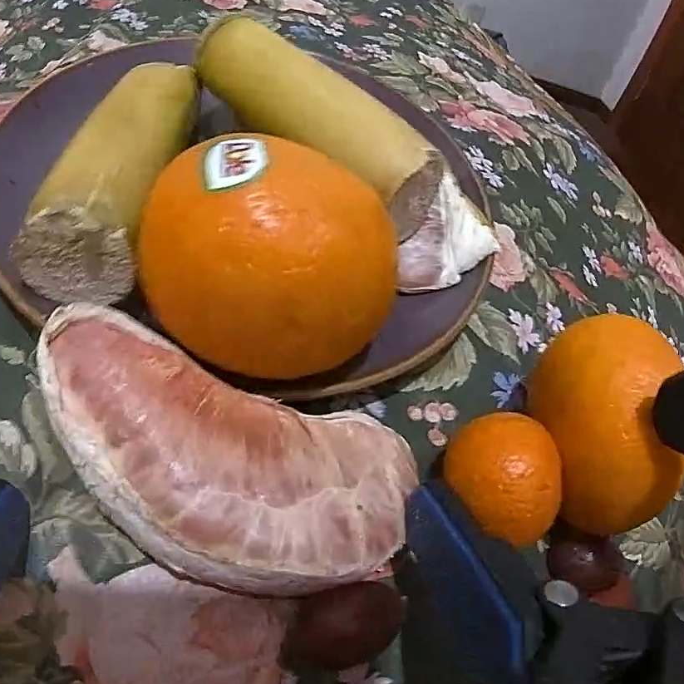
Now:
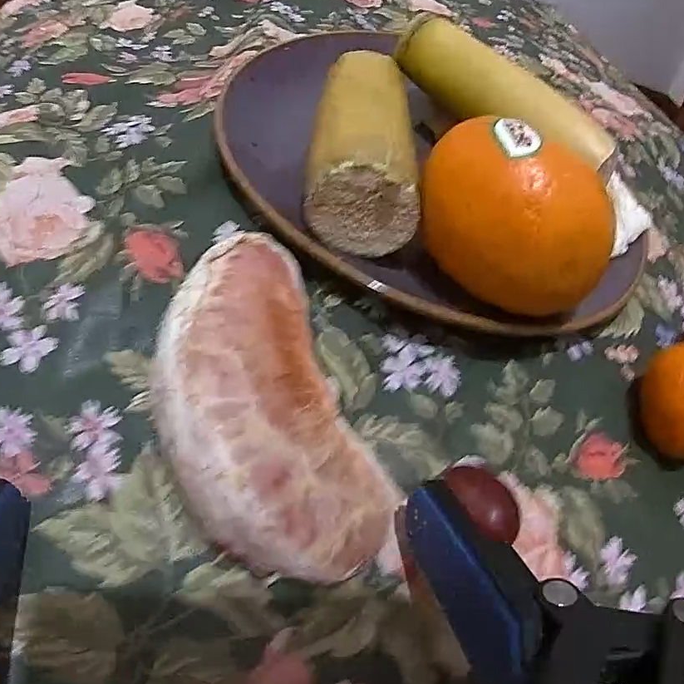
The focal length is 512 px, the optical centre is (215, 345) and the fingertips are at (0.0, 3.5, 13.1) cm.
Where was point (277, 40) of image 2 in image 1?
[95, 53]
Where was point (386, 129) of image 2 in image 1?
[106, 164]
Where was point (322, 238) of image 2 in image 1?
[37, 292]
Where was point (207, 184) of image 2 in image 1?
out of view
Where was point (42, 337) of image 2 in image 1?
out of view
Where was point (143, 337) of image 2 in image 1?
out of view
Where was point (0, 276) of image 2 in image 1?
out of view
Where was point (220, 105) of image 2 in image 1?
out of view
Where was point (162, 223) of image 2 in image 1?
out of view
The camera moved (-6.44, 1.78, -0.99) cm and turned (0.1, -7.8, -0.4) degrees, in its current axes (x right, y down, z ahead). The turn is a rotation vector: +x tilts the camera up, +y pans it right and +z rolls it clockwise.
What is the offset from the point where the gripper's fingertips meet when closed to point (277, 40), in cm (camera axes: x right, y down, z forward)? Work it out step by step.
Match in image 1: (95, 53)
Lens distortion: too large to triangulate
Estimated depth ≈ 25.7 cm
Right of the camera ≈ 3.5 cm
Down from the camera ≈ -17.7 cm
From the fingertips = (right, down, depth) − fingertips = (3.5, -17.7, 25.7) − (0.0, 3.5, 13.1) = (3.5, -21.2, 12.6) cm
Between the fingers? no
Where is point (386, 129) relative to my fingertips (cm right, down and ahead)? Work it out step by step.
Match in image 1: (106, 164)
Lens distortion: too large to triangulate
Estimated depth ≈ 14.8 cm
Right of the camera ≈ 5.5 cm
Down from the camera ≈ -7.0 cm
From the fingertips = (right, down, depth) − fingertips = (5.5, -7.0, 14.8) − (0.0, 3.5, 13.1) = (5.5, -10.5, 1.7) cm
Between the fingers? no
